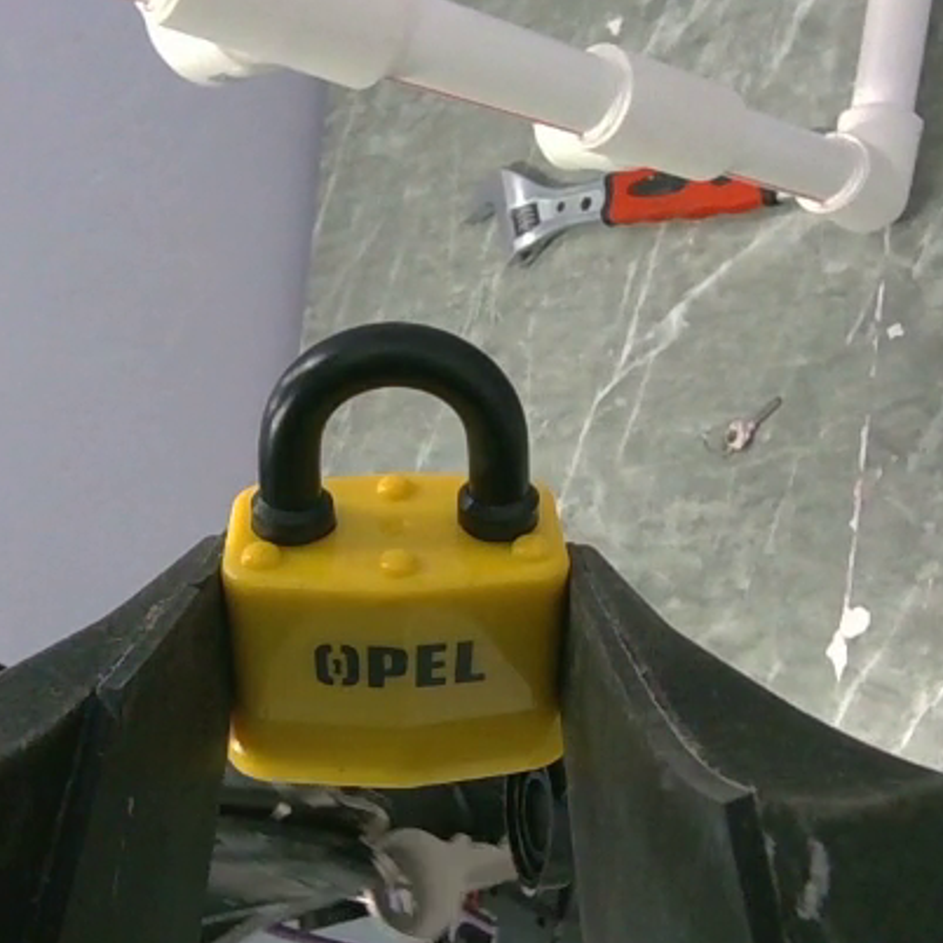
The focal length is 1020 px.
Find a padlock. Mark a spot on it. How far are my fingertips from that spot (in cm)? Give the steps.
Where the fingertips would meet: pixel (401, 562), depth ≈ 14.9 cm
Padlock: pixel (390, 568), depth ≈ 12.5 cm
Ahead = object depth − fingertip depth = 12.5 − 14.9 = -2.4 cm
Right of the fingertips ≈ 0.0 cm
Down from the fingertips ≈ -0.2 cm
Total distance = √(ahead² + right² + down²) = √((-2.4)² + 0.0² + (-0.2)²) = 2.4 cm
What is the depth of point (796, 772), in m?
0.068
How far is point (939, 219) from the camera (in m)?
0.424
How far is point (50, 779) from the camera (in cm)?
7.2
